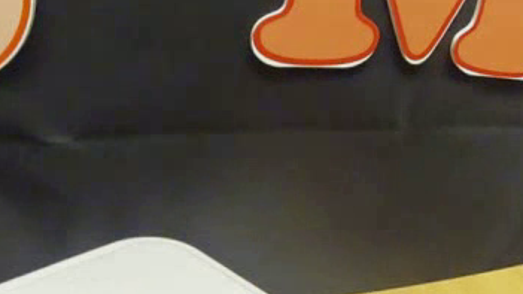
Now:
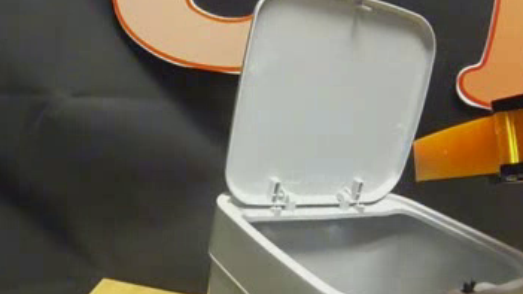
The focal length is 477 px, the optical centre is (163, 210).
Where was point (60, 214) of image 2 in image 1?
out of view
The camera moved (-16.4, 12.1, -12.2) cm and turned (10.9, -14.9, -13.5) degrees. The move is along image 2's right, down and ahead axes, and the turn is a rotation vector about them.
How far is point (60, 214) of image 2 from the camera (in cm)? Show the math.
Match in image 1: out of view, so can't triangulate
Estimated depth: about 75.1 cm
